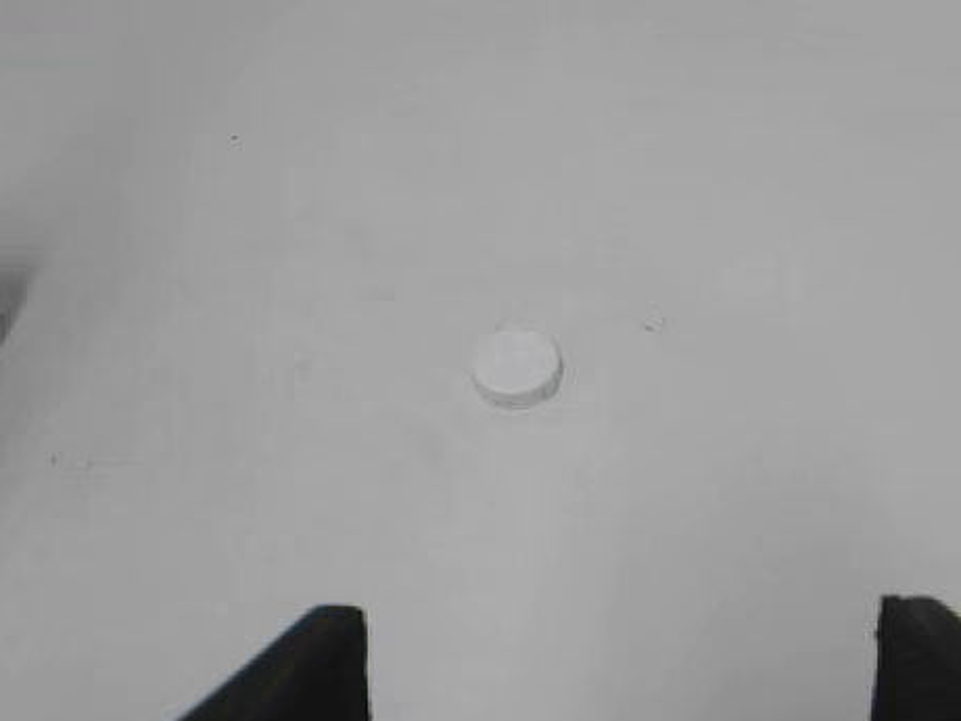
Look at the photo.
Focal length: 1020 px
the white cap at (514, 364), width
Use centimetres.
3.9 cm.
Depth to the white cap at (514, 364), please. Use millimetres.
456 mm.
